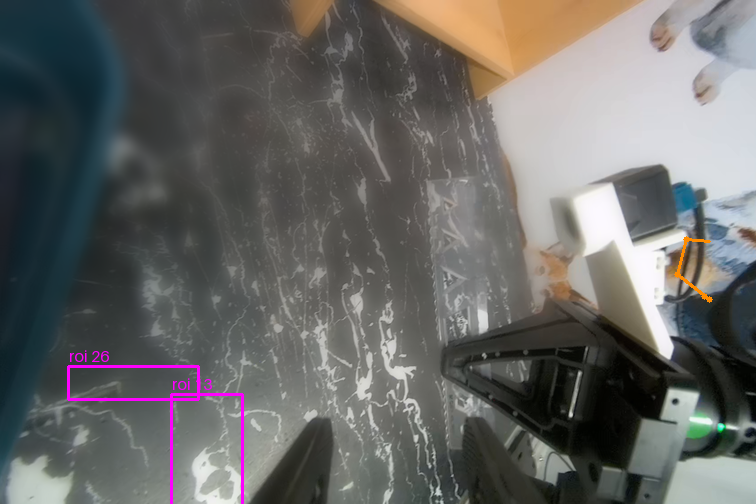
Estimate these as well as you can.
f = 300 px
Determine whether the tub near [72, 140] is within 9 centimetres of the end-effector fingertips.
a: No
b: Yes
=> a
